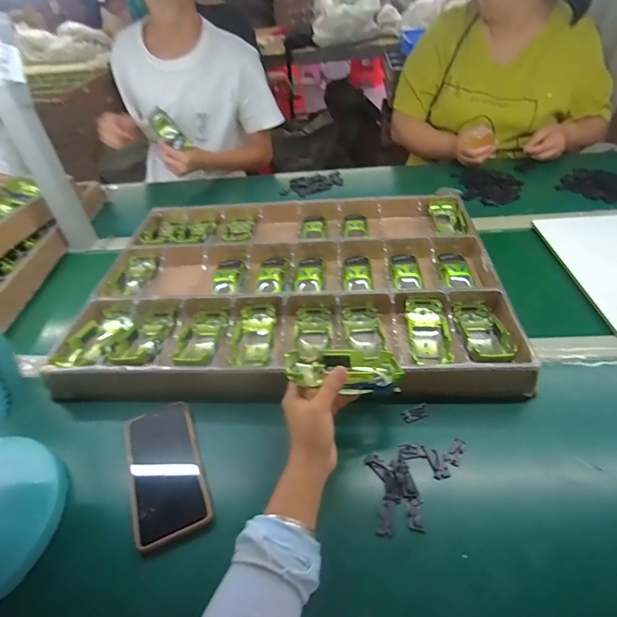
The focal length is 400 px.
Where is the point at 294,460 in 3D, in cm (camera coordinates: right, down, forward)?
(-1.4, 14.9, 39.4)

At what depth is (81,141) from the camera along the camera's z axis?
1.90 m

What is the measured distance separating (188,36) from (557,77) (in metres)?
0.90

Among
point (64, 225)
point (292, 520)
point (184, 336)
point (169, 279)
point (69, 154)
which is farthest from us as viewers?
point (69, 154)

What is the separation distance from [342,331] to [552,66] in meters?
0.89

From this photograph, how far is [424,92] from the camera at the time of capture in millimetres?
1097

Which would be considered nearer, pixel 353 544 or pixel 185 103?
pixel 353 544

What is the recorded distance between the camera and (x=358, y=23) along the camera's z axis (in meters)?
1.96

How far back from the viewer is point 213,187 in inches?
46.96

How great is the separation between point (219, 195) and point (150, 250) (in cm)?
52.2

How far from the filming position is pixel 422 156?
3.657 feet

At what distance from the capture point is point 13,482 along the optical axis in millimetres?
437

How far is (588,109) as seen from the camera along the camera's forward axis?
3.458 feet

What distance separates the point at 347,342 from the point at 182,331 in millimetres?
243

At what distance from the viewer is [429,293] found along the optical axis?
0.60 meters

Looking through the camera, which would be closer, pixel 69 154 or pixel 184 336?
pixel 184 336

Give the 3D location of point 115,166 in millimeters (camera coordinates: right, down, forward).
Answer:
(-975, -718, 2033)

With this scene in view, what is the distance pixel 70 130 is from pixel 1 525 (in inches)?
76.73

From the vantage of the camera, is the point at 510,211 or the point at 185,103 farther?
the point at 185,103

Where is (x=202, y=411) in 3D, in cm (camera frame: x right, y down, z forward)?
(-14.1, 13.7, 53.7)

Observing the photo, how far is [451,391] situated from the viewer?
50.6 cm

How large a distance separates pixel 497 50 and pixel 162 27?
85.0 cm

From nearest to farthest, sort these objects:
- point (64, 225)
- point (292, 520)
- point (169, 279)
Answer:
point (292, 520) → point (169, 279) → point (64, 225)
